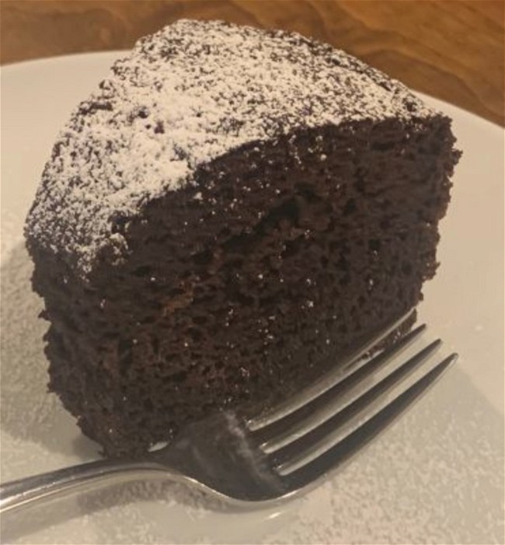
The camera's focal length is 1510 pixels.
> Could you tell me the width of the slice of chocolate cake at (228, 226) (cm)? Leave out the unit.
7.7
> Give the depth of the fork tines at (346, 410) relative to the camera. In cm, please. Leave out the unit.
33.3
